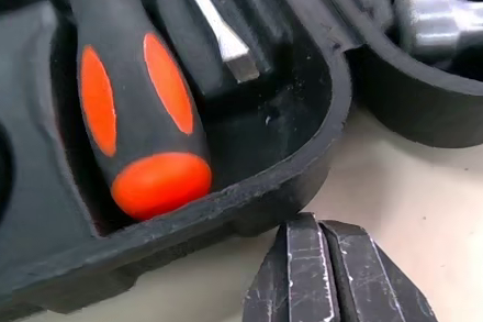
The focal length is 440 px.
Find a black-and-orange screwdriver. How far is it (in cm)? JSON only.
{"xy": [141, 114], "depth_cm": 9.5}
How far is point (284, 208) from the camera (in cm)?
9.1
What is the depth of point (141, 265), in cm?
9.2
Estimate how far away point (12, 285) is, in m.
0.076
